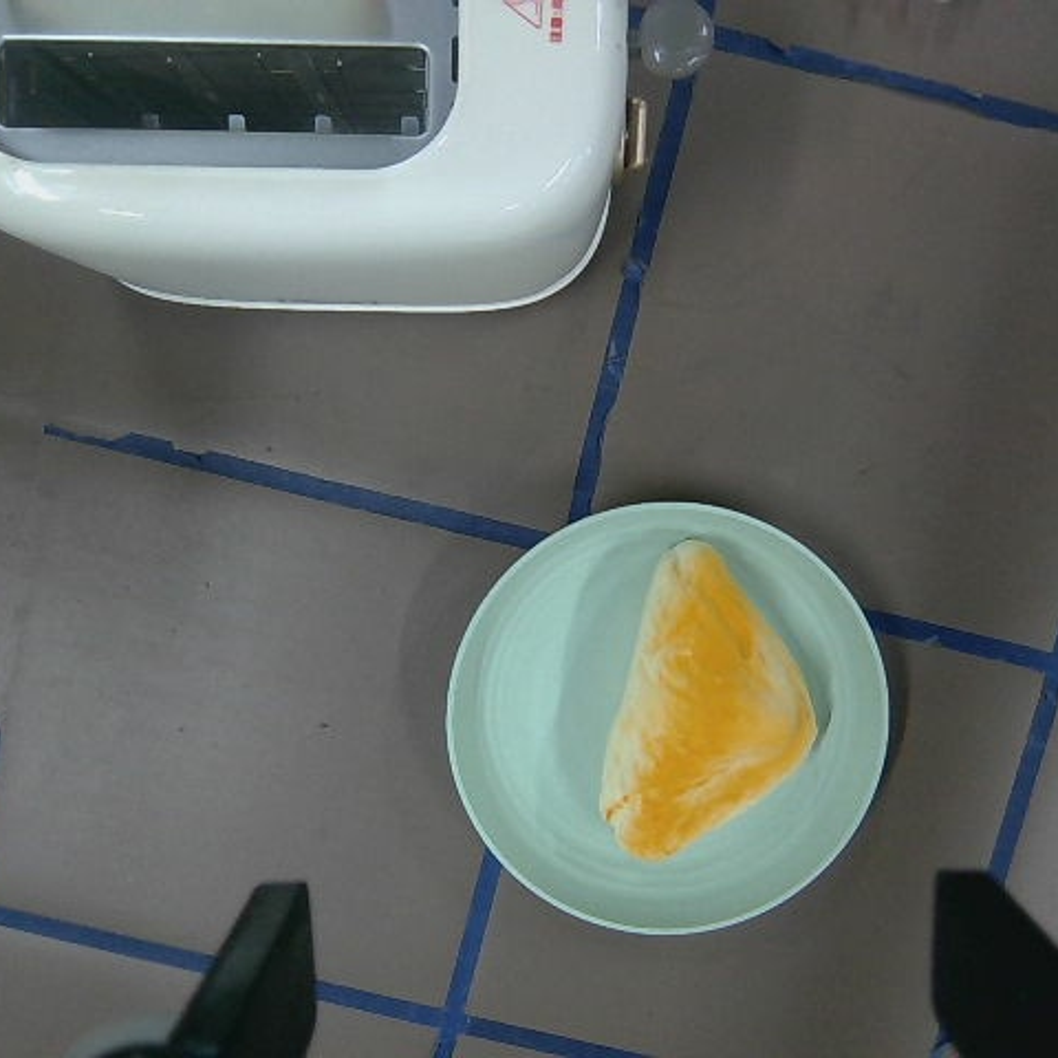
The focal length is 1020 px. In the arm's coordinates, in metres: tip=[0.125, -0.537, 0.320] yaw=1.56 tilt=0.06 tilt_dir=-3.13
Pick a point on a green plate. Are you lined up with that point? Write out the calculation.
Green plate: at (547, 644)
Going straight down, the gripper lands at: (570, 634)
Gap right in the image ≈ -0.010 m
Gap up in the image ≈ -0.005 m
Image right, in the arm's axes = (cos(yaw), sin(yaw)) = (cos(1.56), sin(1.56)) = (0.011, 1.000)
Image up, in the arm's axes = (-sin(yaw), cos(yaw)) = (-1.000, 0.011)
Move = gap right · image right + gap up · image up = -0.010 · (0.011, 1.000) + (-0.005) · (-1.000, 0.011) = (0.005, -0.010) m
New position = tip + move = (0.125, -0.537) + (0.005, -0.010) = (0.130, -0.547) m
Length of the move = √(0.005² + (-0.010)²) = 0.011 m
Lined up (within 0.02 m)? 0.011 < 0.02, so yes
